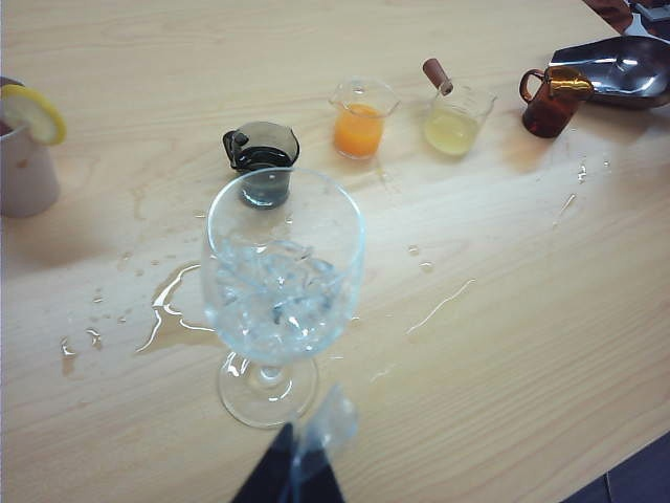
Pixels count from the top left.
What's the forward offset of the beige cup at column 28, row 188 from the fingertips along the tool axis? Use mm. No need to be exact.
288 millimetres
What's the forward offset of the lemon slice at column 24, row 105 from the fingertips along the tool axis? Use mm. No need to be exact.
266 millimetres
To center the gripper on the beige cup at column 28, row 188, go left or right?
left
Before grasping, in my camera's picture, do I need to go up or down to point straight at the lemon slice at column 24, row 105?
up
